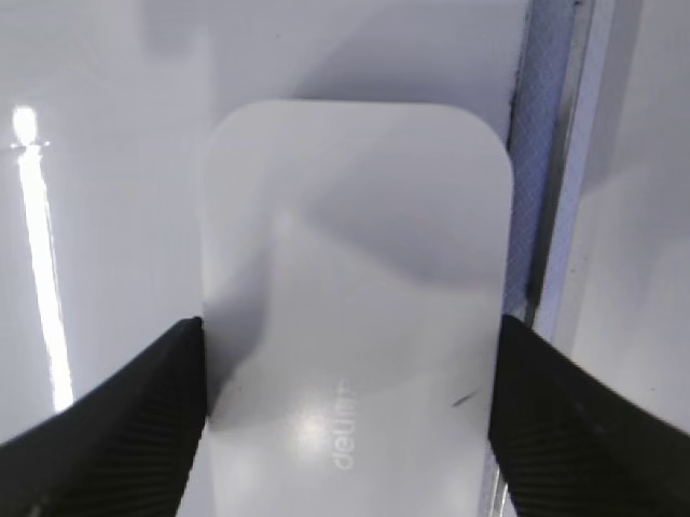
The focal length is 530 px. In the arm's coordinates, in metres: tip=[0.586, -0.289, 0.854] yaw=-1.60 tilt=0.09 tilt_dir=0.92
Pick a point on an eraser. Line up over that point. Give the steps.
Eraser: at (356, 270)
Where the gripper would land: (342, 349)
Error right in the image ≈ 0.003 m
Error up in the image ≈ 0.024 m
Image right, in the arm's axes = (cos(yaw), sin(yaw)) = (cos(-1.60), sin(-1.60)) = (-0.029, -1.000)
Image up, in the arm's axes = (-sin(yaw), cos(yaw)) = (1.000, -0.029)
Move = error right × image right + error up × image up = 0.003 × (-0.029, -1.000) + 0.024 × (1.000, -0.029) = (0.024, -0.004) m
New position = tip + move = (0.586, -0.289) + (0.024, -0.004) = (0.610, -0.293) m
Length of the move = √(0.024² + (-0.004)²) = 0.024 m
Lined up before moving (within 0.02 m)? 0.024 ≥ 0.02, so no
